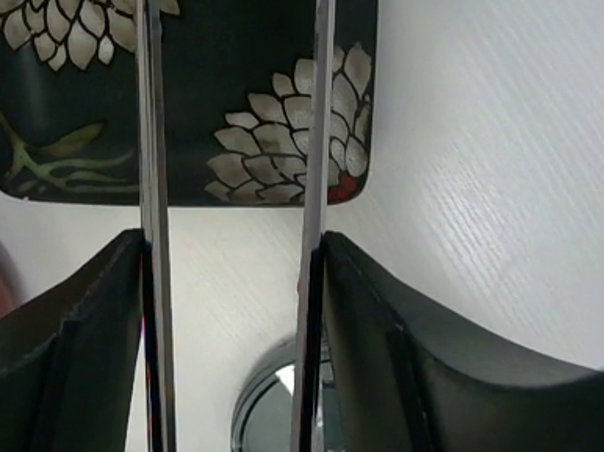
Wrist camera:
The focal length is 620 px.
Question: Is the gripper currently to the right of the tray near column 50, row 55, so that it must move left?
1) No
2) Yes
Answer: 2

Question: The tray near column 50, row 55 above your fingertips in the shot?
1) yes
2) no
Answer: 1

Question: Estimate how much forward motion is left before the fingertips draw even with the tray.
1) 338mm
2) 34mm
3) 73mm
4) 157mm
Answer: 4

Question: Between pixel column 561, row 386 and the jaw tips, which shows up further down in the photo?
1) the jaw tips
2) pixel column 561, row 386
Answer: 2

